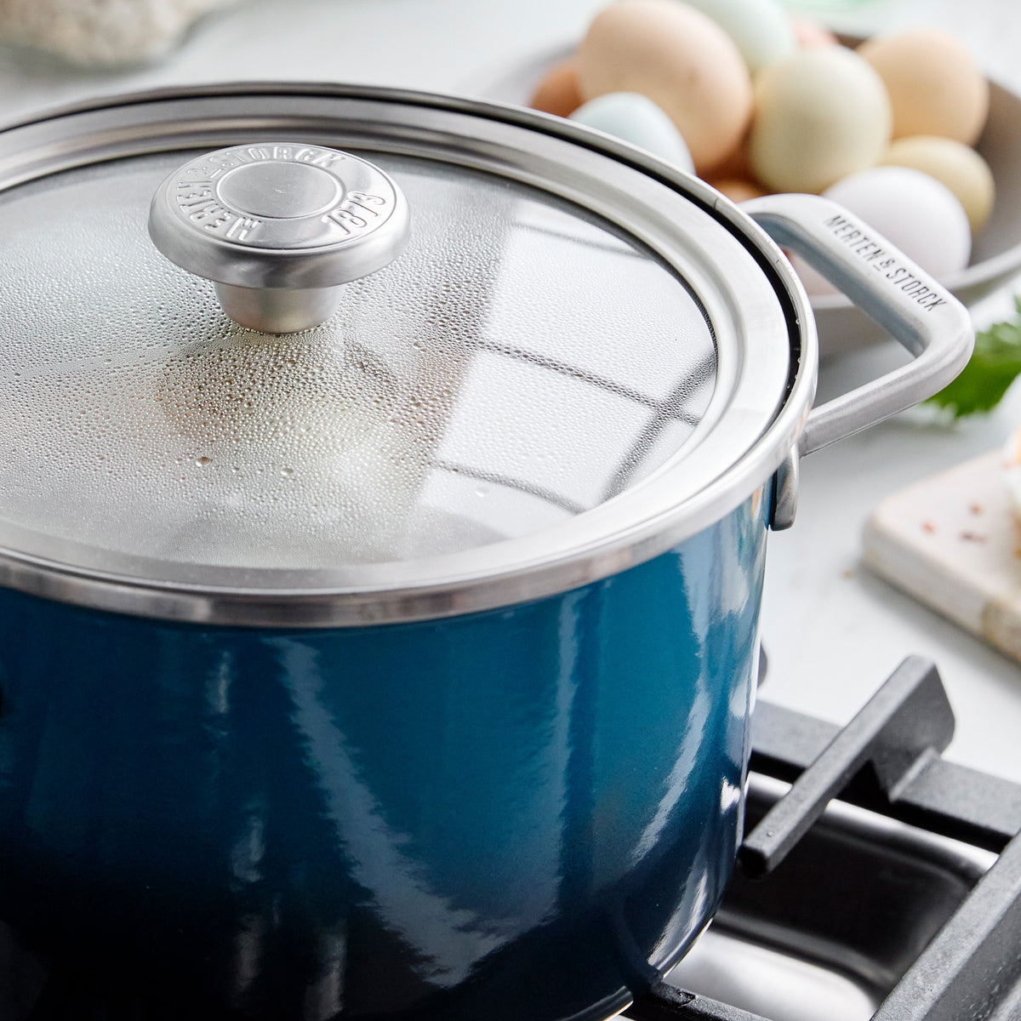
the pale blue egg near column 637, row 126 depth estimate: 68.3 cm.
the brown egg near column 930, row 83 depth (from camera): 76.2 cm.
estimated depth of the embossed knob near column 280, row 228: 45.7 cm.
